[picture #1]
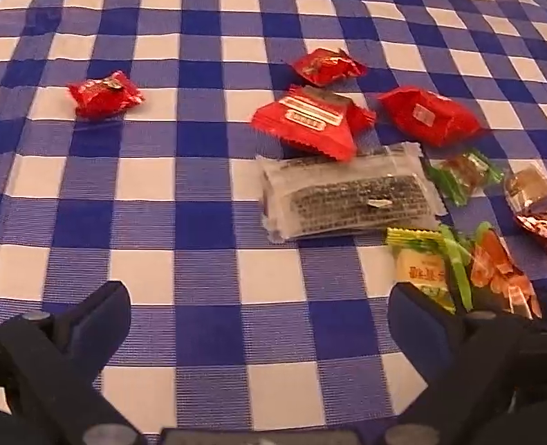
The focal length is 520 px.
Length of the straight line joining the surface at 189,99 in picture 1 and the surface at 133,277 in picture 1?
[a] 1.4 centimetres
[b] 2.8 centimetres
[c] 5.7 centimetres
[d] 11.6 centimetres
[d] 11.6 centimetres
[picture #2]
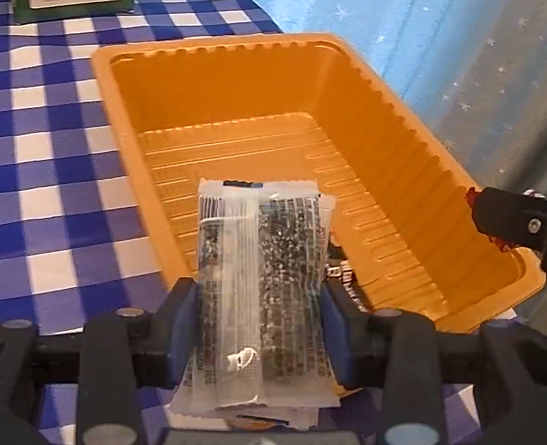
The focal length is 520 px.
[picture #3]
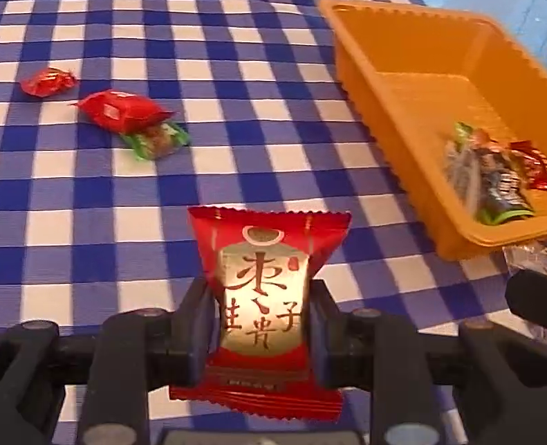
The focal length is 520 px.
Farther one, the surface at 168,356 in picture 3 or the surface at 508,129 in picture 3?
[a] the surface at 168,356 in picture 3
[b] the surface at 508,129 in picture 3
[b] the surface at 508,129 in picture 3
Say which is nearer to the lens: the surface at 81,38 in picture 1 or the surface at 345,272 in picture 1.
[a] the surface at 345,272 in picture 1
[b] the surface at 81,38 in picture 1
[a] the surface at 345,272 in picture 1
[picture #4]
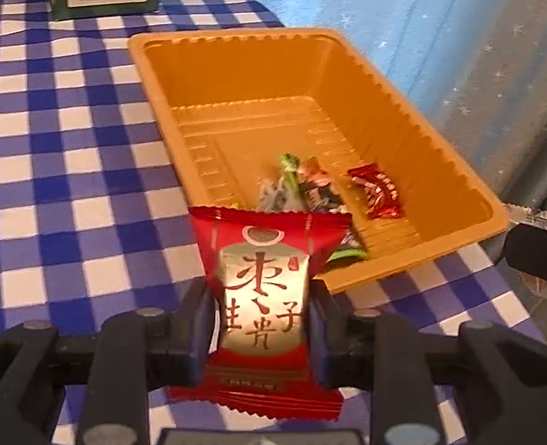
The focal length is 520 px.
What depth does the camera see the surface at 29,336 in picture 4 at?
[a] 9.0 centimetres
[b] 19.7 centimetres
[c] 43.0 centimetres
[a] 9.0 centimetres
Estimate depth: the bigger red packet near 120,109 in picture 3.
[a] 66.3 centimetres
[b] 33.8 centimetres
[b] 33.8 centimetres
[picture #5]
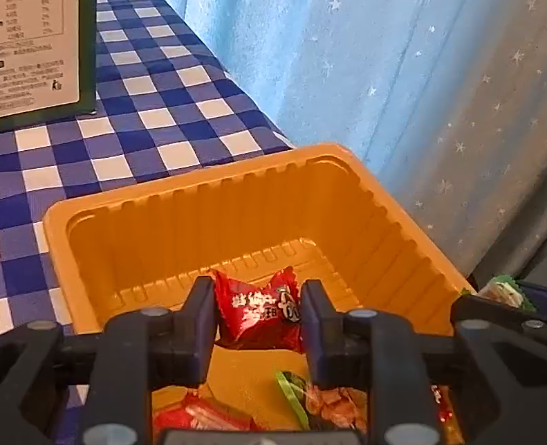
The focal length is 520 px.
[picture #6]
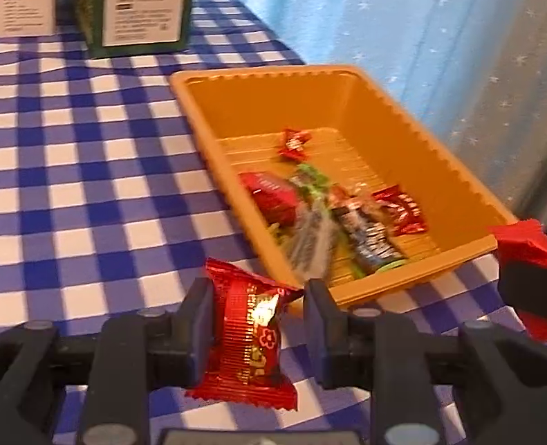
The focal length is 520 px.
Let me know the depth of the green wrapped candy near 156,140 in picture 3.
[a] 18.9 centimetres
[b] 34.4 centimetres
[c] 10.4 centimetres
[b] 34.4 centimetres
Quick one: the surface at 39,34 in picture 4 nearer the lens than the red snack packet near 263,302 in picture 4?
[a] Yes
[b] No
[b] No
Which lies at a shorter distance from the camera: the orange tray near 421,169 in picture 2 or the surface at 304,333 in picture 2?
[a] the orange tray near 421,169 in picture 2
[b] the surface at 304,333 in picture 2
[b] the surface at 304,333 in picture 2
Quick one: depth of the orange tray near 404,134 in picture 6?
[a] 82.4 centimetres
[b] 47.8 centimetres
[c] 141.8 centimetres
[b] 47.8 centimetres
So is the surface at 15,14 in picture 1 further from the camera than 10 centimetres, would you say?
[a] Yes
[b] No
[a] Yes
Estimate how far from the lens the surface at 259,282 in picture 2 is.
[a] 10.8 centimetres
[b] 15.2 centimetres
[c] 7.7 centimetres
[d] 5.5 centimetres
[b] 15.2 centimetres
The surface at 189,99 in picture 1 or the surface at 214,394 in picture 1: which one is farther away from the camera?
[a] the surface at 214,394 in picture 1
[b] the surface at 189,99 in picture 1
[b] the surface at 189,99 in picture 1
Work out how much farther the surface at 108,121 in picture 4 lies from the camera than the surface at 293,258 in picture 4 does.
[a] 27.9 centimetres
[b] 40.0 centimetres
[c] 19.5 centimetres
[a] 27.9 centimetres
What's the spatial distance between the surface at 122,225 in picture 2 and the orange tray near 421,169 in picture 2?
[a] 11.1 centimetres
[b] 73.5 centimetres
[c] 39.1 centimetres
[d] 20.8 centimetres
[d] 20.8 centimetres
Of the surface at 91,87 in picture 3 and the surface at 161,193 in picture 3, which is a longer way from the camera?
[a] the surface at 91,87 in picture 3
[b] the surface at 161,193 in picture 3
[a] the surface at 91,87 in picture 3
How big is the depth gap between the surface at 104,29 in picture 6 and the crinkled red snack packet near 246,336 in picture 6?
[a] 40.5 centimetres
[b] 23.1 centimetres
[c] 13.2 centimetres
[a] 40.5 centimetres
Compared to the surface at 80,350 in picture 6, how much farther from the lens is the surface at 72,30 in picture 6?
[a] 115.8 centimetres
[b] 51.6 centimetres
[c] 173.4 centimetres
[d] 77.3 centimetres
[b] 51.6 centimetres
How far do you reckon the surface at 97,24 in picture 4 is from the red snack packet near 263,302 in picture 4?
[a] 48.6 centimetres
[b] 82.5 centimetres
[a] 48.6 centimetres
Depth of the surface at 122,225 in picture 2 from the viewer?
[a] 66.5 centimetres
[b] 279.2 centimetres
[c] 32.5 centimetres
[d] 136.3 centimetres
[c] 32.5 centimetres
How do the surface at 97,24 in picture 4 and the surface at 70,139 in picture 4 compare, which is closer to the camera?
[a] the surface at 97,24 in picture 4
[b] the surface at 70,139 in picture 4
[b] the surface at 70,139 in picture 4
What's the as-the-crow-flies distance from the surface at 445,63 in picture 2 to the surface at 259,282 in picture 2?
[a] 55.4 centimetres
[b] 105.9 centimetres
[b] 105.9 centimetres
